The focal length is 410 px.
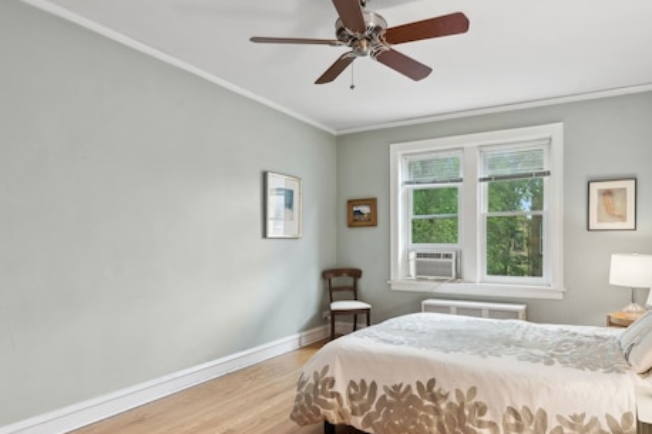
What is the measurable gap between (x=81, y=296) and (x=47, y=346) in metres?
0.34

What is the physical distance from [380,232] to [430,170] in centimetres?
98

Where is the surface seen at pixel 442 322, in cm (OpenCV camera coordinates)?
(90, 81, 301)

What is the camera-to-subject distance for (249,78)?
3853 mm

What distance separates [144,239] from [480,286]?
10.8ft

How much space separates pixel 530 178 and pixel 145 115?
3.67 m

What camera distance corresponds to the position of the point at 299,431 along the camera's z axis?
2565mm

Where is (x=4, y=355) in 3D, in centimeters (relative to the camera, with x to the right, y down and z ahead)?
(-183, 81, 253)

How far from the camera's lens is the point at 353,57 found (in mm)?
2593

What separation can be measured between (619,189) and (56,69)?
15.1 feet

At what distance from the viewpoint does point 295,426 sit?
2649 millimetres

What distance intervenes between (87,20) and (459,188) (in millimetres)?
3658

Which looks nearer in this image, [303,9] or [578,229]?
[303,9]

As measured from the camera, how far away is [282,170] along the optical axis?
4.57 metres

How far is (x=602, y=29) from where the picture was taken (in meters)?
2.72

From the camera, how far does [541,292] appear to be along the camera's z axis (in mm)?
3929

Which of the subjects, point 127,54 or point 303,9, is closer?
point 303,9

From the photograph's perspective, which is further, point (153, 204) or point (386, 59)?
point (153, 204)

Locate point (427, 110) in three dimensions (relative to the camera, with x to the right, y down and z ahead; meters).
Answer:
(1.15, -1.18, 4.51)

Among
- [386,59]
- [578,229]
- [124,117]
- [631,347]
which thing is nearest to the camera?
[631,347]

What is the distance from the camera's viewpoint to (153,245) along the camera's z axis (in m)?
3.29

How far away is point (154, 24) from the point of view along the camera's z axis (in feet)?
9.84

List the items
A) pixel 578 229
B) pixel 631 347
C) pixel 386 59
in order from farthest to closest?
pixel 578 229, pixel 386 59, pixel 631 347
